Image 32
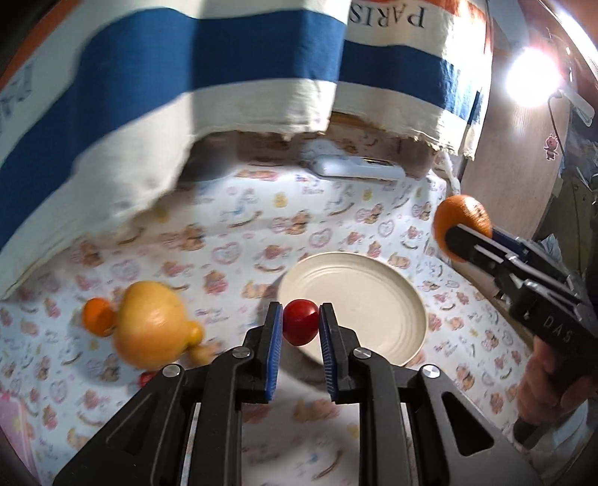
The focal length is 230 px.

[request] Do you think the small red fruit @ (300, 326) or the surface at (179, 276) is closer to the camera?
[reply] The small red fruit @ (300, 326), I think.
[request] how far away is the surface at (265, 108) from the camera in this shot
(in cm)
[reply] Somewhere near 16 cm.
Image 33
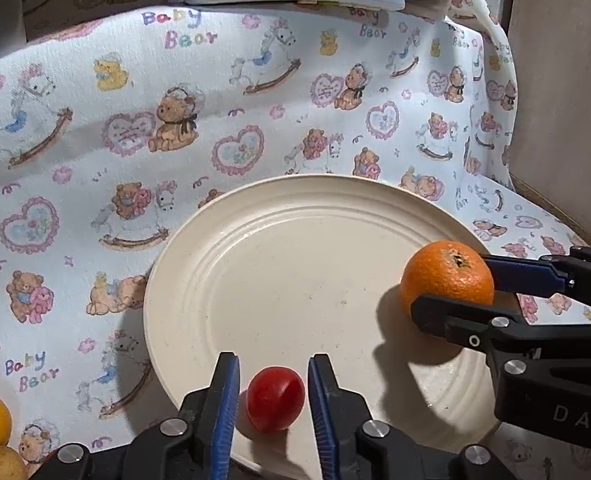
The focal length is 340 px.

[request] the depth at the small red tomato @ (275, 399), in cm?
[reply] Maybe 12 cm.
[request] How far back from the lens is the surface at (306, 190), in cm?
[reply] It's 23 cm away.
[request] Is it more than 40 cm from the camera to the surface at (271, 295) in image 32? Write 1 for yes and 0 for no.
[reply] 0
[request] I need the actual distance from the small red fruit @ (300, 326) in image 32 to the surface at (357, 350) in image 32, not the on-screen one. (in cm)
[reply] My estimate is 5 cm.
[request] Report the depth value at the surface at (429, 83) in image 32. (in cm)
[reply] Its depth is about 18 cm.
